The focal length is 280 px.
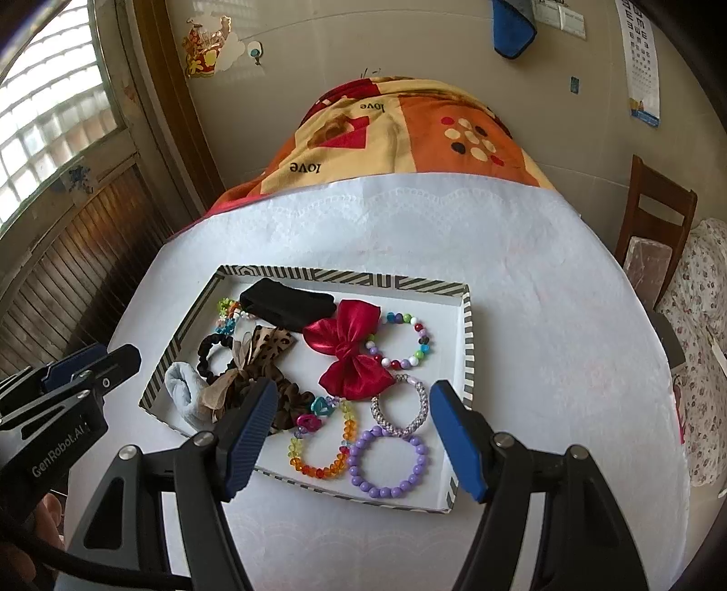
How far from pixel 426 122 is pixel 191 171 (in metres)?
0.62

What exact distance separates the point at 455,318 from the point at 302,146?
1.359ft

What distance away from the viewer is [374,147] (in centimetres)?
41.3

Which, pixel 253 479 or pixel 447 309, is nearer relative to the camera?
pixel 253 479

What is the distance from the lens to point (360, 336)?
0.28 meters

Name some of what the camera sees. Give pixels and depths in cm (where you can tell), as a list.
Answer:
- wooden chair (654,218)
- floral cushion (700,345)
- black band (286,302)
- striped-rim white tray (468,345): 24.7 cm
- pale blue scrunchie (183,390): 23.7 cm
- red bow (350,350): 27.1 cm

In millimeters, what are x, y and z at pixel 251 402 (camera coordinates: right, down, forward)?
(-37, 34, 95)

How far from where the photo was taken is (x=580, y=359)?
0.24 meters

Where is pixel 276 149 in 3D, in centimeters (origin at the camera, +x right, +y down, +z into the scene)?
(-20.4, -44.1, 65.1)

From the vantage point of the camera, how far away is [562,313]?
0.918 feet

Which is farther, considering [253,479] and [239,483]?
[253,479]

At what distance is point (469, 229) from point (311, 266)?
0.738ft

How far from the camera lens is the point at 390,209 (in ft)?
1.22

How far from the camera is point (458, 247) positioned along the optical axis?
1.145ft

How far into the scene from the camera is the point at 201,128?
587mm

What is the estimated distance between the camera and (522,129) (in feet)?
1.63

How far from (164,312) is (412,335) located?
0.37 metres

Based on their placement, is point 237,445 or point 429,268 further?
point 429,268
